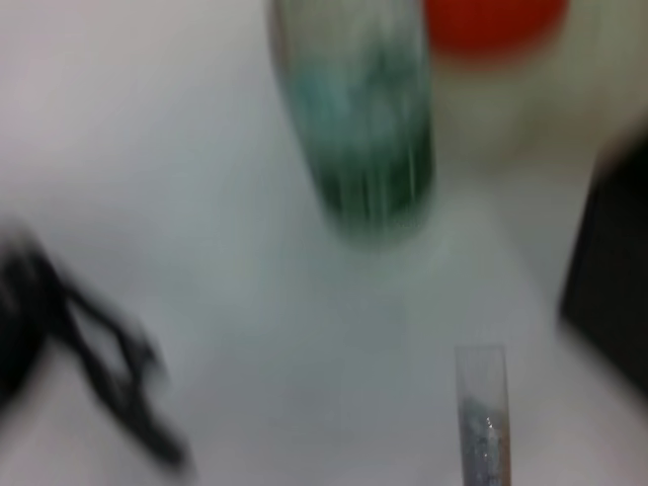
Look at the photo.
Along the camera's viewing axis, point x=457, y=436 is 265 mm out.
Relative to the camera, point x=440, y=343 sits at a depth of 284 mm.
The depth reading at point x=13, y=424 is 305 mm.
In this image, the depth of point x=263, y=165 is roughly 354 mm.
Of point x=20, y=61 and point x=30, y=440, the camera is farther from point x=20, y=61.
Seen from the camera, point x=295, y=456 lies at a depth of 273 mm.
